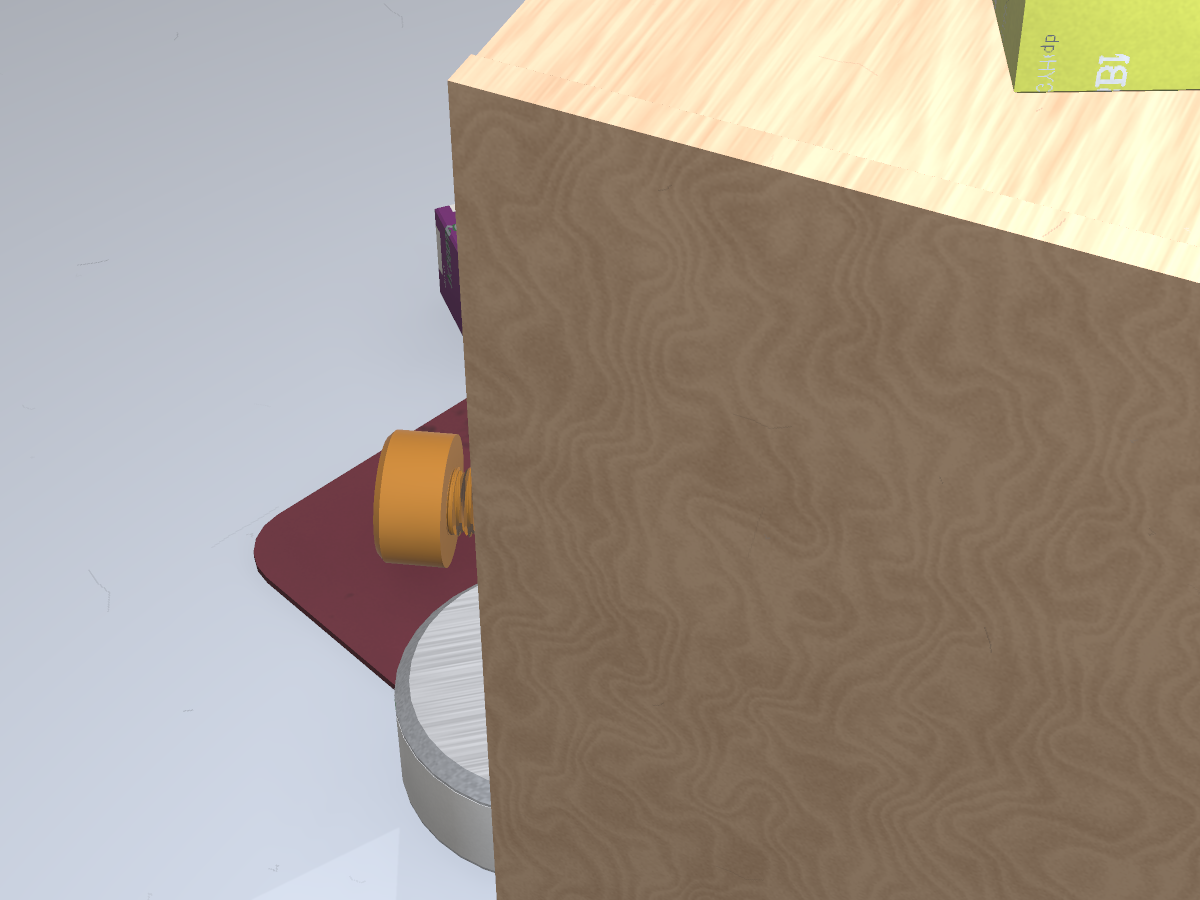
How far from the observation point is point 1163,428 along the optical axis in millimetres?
340

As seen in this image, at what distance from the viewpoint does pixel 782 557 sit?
39.0 cm

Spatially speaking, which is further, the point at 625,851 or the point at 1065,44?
the point at 625,851

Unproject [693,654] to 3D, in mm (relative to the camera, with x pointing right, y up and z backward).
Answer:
(16, -34, -415)

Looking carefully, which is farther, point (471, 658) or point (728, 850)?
point (471, 658)

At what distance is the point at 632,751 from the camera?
43.9 cm

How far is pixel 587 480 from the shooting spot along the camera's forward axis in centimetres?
39.8

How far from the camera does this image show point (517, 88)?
35.5 cm

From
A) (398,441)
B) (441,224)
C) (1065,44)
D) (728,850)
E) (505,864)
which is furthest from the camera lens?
(441,224)

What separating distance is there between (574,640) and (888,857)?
0.066m

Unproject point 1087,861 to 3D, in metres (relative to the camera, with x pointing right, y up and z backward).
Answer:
(0.080, -0.067, -0.404)

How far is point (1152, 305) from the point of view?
32.7 centimetres

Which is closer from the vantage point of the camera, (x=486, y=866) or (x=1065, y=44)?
(x=1065, y=44)

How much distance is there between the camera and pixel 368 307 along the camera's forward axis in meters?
0.794

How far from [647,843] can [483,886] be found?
0.179 metres

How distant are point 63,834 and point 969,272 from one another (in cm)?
37.7

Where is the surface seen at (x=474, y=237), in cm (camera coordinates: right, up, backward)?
(-1.9, 3.2, -37.4)

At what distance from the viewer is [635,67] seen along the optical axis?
1.179ft

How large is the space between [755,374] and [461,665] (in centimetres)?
27.8

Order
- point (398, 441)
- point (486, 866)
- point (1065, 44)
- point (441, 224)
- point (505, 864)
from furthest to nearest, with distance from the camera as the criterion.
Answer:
point (441, 224) > point (398, 441) > point (486, 866) > point (505, 864) > point (1065, 44)

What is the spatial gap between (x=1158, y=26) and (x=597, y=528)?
0.122 metres

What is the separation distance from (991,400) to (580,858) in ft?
0.514

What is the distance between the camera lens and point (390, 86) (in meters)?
0.884
